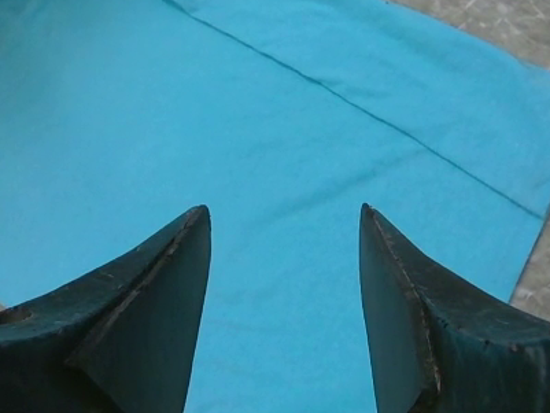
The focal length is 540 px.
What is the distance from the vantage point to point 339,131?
38.3 centimetres

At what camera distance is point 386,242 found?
114mm

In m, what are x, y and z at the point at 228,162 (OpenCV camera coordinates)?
(-0.034, -0.033, 0.401)

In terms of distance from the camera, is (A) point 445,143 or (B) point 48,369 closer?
(B) point 48,369

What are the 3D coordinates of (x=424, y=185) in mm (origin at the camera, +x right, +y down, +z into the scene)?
(101, -14, 359)

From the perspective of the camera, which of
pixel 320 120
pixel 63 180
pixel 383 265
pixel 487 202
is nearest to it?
pixel 383 265

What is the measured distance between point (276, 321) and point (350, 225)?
0.081 metres

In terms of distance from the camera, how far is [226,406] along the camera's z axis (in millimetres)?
366

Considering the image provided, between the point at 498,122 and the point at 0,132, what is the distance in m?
0.399

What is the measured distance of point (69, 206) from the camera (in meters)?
0.431

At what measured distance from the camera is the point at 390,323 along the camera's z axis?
0.315ft

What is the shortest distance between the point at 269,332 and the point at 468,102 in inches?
8.11

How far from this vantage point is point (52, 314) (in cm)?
7.9

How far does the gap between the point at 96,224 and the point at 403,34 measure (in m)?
0.271

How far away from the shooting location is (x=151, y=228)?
0.407 metres

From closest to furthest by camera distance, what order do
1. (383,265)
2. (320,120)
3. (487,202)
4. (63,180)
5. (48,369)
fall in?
(48,369) < (383,265) < (487,202) < (320,120) < (63,180)

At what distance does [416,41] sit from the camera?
37.8 centimetres

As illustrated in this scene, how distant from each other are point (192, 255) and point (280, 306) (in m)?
0.248

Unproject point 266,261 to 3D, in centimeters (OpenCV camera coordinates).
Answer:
(-0.5, 3.7, 37.8)

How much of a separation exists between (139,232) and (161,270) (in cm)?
31.8

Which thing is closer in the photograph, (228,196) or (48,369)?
(48,369)

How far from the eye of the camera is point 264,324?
14.56 inches

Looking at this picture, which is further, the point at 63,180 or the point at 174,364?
the point at 63,180
